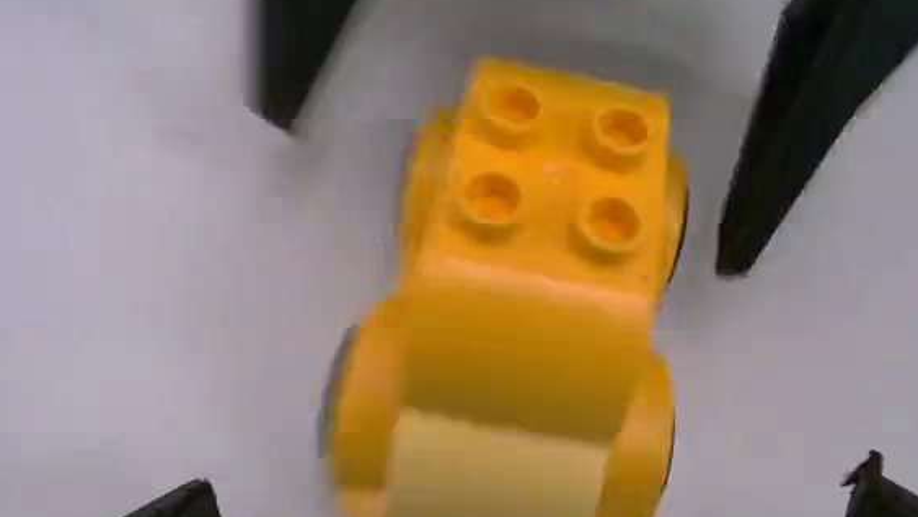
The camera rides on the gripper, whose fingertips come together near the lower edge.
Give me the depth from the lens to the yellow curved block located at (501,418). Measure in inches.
Roughly 4in from the viewpoint.
